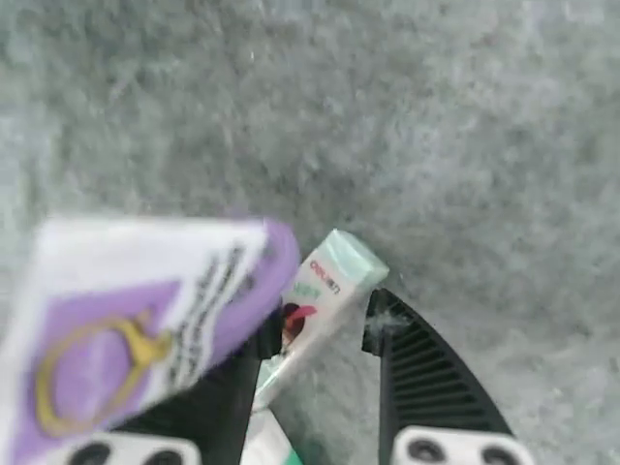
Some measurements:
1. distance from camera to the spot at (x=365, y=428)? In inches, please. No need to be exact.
about 5 in
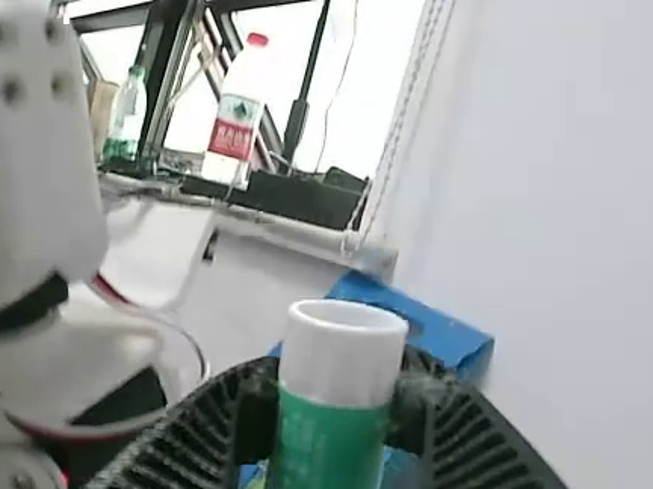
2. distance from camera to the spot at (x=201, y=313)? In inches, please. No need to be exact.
about 34 in
